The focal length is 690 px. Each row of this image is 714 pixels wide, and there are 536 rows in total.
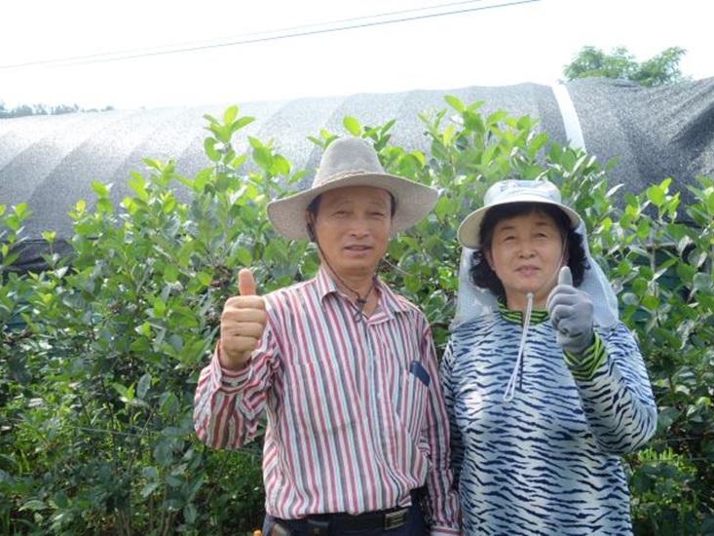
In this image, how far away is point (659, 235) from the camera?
9.19ft

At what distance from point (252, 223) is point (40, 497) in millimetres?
1537

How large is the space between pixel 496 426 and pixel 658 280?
11.4 ft

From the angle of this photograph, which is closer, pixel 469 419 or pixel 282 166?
pixel 469 419

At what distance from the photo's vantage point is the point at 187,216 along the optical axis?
283cm

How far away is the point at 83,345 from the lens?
3.05m

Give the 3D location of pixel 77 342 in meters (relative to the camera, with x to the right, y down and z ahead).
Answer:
(-1.23, 0.33, 3.04)

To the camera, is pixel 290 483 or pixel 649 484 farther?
pixel 649 484

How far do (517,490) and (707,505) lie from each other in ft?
4.43

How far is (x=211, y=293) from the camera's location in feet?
8.76

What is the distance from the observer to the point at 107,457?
10.0 feet

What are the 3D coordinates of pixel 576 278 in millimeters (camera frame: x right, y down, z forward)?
(622, 29, 1970)

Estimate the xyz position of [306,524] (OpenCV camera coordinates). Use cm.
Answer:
(-12, 63, 171)

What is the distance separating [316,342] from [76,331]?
1.64m

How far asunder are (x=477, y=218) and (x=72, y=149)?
7714mm

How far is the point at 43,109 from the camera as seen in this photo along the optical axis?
24445 mm

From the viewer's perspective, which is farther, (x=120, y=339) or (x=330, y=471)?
(x=120, y=339)

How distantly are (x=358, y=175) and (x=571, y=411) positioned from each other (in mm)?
820

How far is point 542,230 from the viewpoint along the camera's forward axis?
1.89 meters

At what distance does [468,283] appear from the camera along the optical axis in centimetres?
208

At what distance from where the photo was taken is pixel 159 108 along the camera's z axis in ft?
31.6
